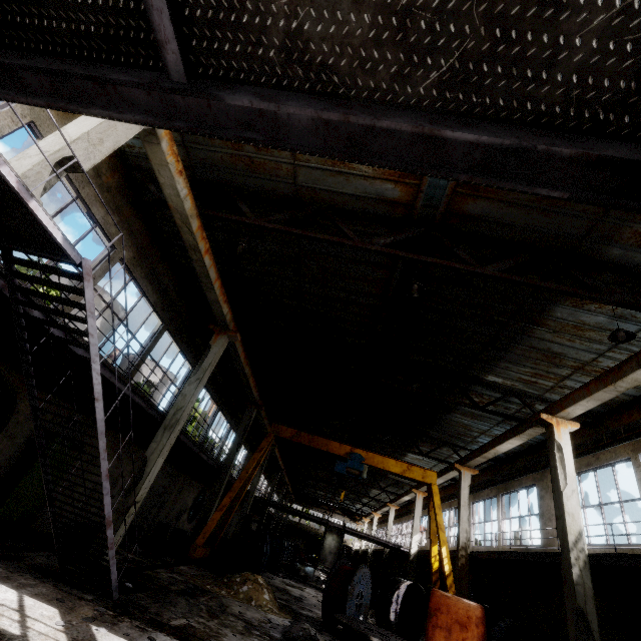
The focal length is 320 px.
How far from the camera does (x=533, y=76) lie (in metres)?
1.48

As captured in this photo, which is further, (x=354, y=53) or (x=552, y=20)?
(x=354, y=53)

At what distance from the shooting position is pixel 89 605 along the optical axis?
6.00 m

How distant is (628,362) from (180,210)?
483 inches

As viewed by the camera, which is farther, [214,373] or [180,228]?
[214,373]

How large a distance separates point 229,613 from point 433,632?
6.83 meters

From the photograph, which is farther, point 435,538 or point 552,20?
point 435,538

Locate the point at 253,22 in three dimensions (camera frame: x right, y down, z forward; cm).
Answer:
(-34, -150, 162)

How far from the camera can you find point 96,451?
11430 millimetres

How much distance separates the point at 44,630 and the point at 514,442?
14.8m

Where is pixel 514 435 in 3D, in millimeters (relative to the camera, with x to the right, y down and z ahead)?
(7847, 4643, 12977)

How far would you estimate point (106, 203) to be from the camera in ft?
30.7

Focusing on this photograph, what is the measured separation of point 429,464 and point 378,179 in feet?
75.9

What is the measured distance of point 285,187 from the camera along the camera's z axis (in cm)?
893

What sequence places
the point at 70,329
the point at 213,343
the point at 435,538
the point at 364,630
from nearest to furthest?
the point at 70,329, the point at 364,630, the point at 213,343, the point at 435,538

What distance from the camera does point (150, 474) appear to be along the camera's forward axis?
9648mm

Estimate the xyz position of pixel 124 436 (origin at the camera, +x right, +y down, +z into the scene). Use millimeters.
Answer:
(-7770, 4591, 12719)

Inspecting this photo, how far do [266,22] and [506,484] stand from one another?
22799 mm

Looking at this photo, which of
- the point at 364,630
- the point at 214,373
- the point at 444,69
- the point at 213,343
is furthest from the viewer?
the point at 214,373

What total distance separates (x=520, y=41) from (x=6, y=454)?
12.3 metres

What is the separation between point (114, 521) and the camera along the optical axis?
888 cm

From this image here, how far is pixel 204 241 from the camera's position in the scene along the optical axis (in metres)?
9.38

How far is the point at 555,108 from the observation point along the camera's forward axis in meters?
1.55
